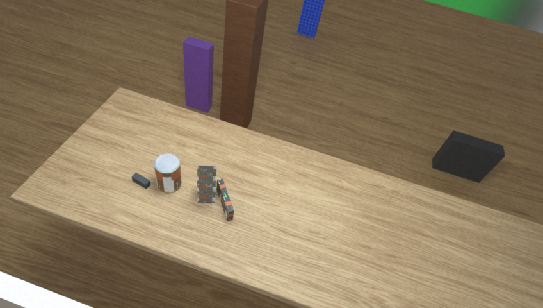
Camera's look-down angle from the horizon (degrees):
48 degrees
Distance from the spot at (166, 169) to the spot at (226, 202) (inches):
8 in
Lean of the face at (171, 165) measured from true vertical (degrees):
89 degrees
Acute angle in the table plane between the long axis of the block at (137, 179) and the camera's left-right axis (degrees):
29 degrees
